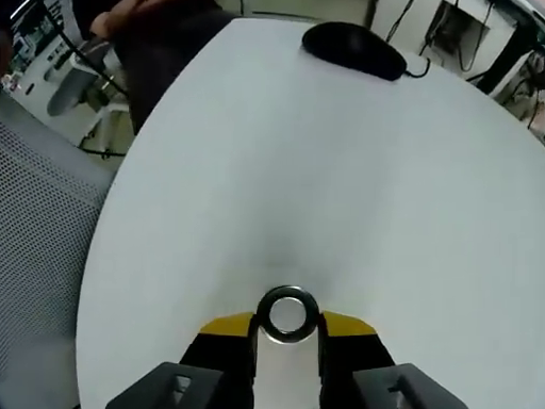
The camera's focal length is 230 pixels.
Seen from the camera, the white table seen at (350, 173) lies at a depth of sixteen centimetres.
The washer seen at (287, 314) has a depth from the camera of thirteen centimetres.
Between the spot at (428, 203) and the spot at (416, 118), the one lying at greater depth is the spot at (416, 118).
How much farther the spot at (332, 91) is than the spot at (312, 362) from the camera: six centimetres.
The distance between the lens and the black mouse seen at (356, 51) is eighteen centimetres.
